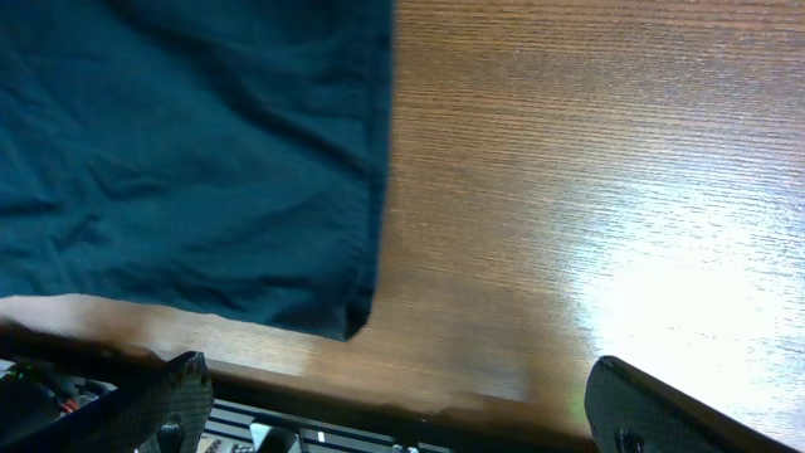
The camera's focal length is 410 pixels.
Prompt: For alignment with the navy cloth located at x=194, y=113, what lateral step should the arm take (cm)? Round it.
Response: 13 centimetres to the left.

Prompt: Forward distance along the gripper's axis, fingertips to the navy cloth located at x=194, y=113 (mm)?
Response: 184 millimetres.

